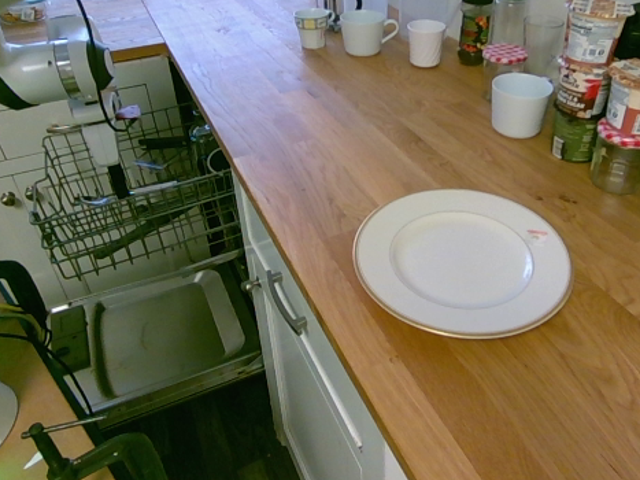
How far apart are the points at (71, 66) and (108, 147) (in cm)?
15.6
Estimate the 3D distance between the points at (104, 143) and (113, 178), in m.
0.125
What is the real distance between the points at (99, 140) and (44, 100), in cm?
10.5
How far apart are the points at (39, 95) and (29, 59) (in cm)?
5.6
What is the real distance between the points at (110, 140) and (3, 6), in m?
0.282
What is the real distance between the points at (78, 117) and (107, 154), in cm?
7.7
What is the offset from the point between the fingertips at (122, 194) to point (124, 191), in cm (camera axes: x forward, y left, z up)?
-1.1, -0.8, 0.6
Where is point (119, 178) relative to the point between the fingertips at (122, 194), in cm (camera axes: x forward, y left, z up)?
-2.6, -0.7, 3.1
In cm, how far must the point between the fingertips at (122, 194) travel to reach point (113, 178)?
4.5
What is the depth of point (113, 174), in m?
1.022
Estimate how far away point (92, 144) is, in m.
0.918
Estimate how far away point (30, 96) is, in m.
0.838
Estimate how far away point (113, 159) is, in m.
0.937
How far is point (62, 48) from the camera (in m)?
0.841
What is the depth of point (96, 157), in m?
0.925
